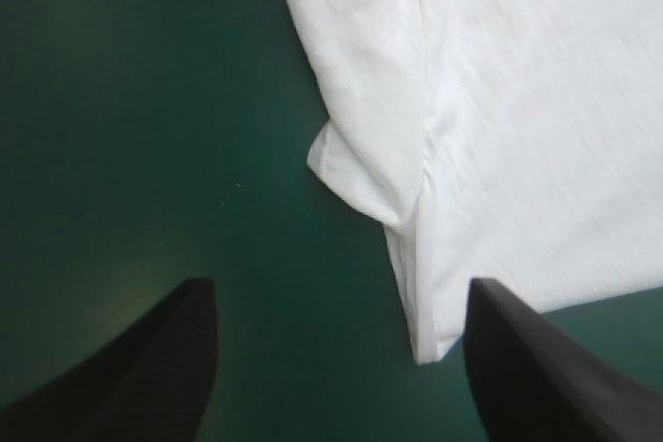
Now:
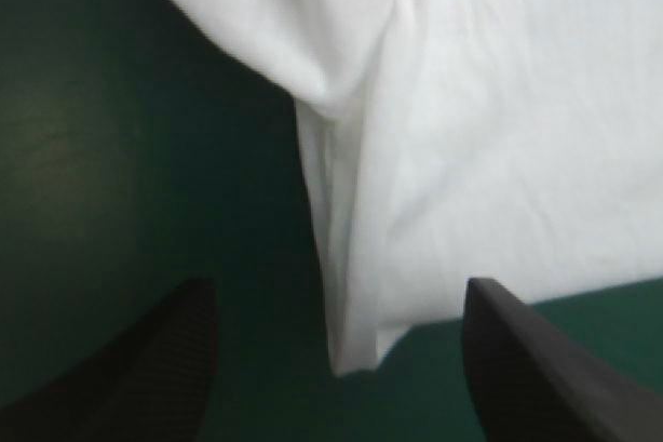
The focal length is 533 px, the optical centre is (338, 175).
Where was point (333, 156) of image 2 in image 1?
[404, 252]
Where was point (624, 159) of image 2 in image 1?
[547, 243]
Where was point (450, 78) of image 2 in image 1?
[453, 212]
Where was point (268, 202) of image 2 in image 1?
[376, 278]
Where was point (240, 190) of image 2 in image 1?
[363, 273]
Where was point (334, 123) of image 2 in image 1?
[403, 236]
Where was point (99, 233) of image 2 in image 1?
[300, 299]
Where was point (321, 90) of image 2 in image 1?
[396, 221]
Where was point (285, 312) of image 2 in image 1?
[389, 337]
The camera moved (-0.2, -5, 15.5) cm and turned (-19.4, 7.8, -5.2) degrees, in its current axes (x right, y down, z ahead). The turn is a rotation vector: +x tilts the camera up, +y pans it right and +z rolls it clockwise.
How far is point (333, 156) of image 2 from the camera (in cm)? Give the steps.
Same point in image 1: (404, 252)
Lens distortion: small
Without the rotation = (404, 252) rotated by (19.4, -7.8, 5.2) degrees = (332, 72)
Disparity in y = 72 - 156 = -84 px
Pixels from centre = 72 - 175 = -103 px
Depth = (focal length * move down - pixels from centre * move ahead) / disparity = (533 * (-5) - (-103) * 15.5) / (-84) = (-2665 - (-1596.5)) / (-84) = -1068.5 / (-84) = 12.7 cm
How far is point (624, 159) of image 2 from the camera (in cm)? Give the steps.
Same point in image 1: (547, 243)
Lens distortion: small
Without the rotation = (547, 243) rotated by (19.4, -7.8, 5.2) degrees = (469, 76)
Disparity in x = 469 - 624 = -155 px
Pixels from centre = 469 - 338 = 131 px
Depth = (focal length * move right - pixels from centre * move ahead) / disparity = (533 * (-0.2) - 131 * 15.5) / (-155) = (-106.6 - 2030.5) / (-155) = -2137.1 / (-155) = 13.8 cm
